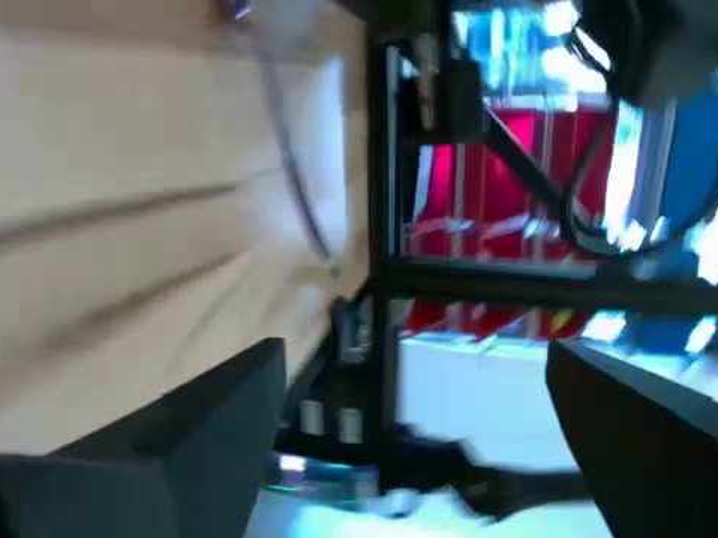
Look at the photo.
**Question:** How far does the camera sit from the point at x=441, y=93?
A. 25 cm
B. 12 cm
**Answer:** A

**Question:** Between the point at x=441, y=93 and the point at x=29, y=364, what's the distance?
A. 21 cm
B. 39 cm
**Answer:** A

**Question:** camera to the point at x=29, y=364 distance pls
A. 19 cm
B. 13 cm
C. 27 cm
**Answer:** B

